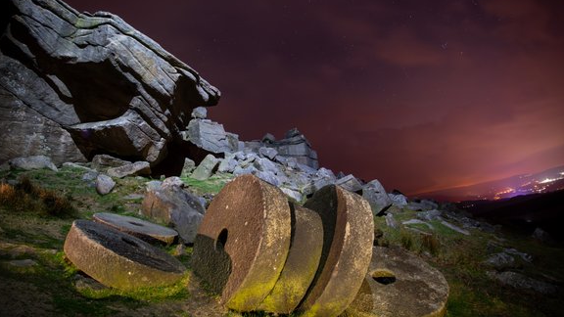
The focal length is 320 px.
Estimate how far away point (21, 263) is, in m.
4.273
